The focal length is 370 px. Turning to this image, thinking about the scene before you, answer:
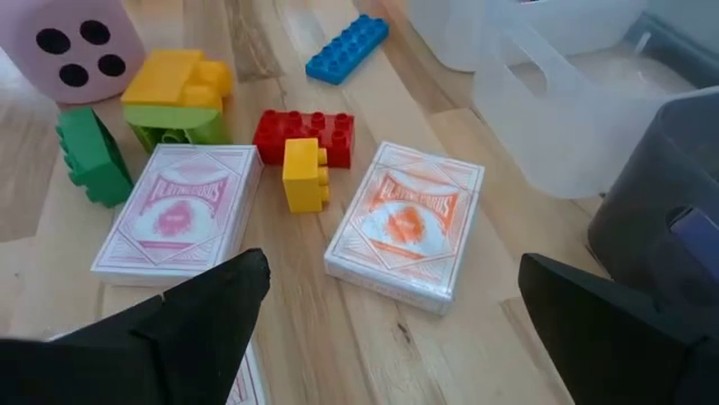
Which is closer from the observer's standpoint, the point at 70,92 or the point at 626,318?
the point at 626,318

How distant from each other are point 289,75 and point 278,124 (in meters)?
0.085

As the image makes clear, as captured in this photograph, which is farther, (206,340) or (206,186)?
(206,186)

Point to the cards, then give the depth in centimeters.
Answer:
(407,235), 19.2 centimeters

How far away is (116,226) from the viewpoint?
0.197 metres

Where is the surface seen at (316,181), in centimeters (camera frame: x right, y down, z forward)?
(-2.4, -1.2, 20.3)

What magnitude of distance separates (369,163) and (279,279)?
0.323ft

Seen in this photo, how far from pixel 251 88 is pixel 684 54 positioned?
1.165 ft

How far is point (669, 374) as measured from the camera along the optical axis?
61 millimetres

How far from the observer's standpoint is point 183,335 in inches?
2.62

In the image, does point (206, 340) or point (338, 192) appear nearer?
point (206, 340)

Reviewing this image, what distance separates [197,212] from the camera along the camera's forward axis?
0.202 m

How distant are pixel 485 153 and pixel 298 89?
0.513ft

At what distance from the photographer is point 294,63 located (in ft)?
1.054

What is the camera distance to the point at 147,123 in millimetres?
229

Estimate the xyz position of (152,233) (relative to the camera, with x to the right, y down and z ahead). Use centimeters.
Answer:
(-11.1, 1.6, 19.4)

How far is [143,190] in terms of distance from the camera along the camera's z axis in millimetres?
212

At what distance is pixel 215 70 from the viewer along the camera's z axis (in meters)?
0.270
